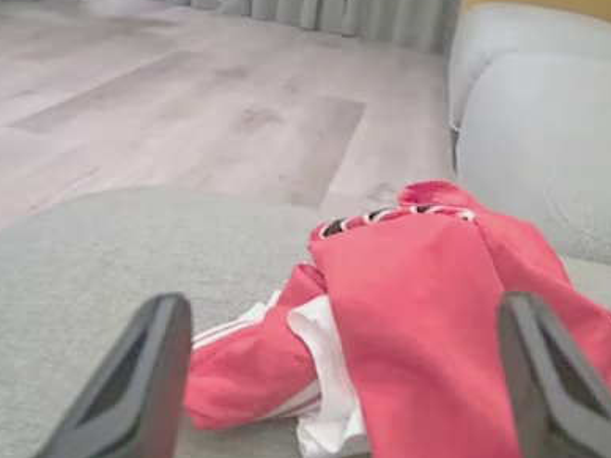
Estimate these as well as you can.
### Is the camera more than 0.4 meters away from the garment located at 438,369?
Nope

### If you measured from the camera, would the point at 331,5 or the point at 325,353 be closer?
Weighing the point at 331,5 against the point at 325,353 for camera distance, the nearer is the point at 325,353.

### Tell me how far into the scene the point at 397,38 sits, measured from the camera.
Along the camera's viewing axis, the point at 397,38 is 3.75 meters out.

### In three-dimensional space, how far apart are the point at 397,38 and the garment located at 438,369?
The distance of the point at 397,38 from the garment located at 438,369 is about 3.65 meters.

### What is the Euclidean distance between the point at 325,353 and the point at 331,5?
In the real scene, the point at 325,353 and the point at 331,5 are separated by 3.66 meters, point to point.

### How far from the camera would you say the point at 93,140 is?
The range from the camera to the point at 93,140 is 1.75 meters.

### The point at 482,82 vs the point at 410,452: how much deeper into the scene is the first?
The difference in camera distance, the point at 482,82 minus the point at 410,452, is 1.29 meters.

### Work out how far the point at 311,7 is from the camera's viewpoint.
The scene depth at the point at 311,7 is 3.76 meters.

